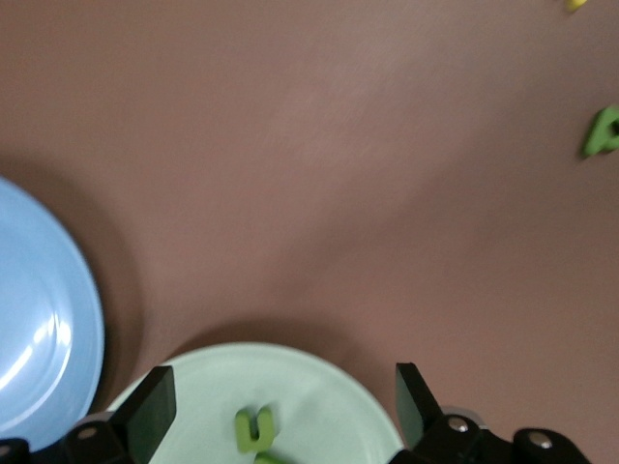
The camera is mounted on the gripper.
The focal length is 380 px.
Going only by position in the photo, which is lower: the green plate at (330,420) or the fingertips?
the green plate at (330,420)

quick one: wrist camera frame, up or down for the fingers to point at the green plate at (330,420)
down

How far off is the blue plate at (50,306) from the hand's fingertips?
161 millimeters

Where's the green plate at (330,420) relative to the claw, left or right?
right

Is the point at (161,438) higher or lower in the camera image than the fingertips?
lower

